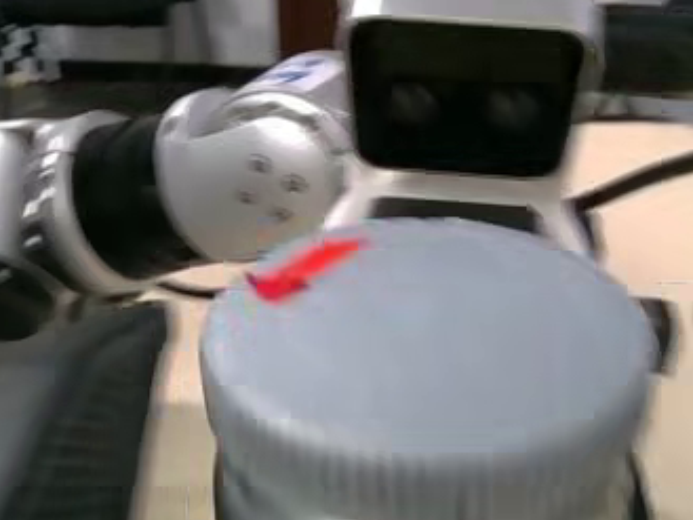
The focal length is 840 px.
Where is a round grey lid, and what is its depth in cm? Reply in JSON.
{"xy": [456, 375], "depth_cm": 7.5}
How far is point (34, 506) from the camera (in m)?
0.06
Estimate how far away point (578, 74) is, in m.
0.14
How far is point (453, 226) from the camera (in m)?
0.10
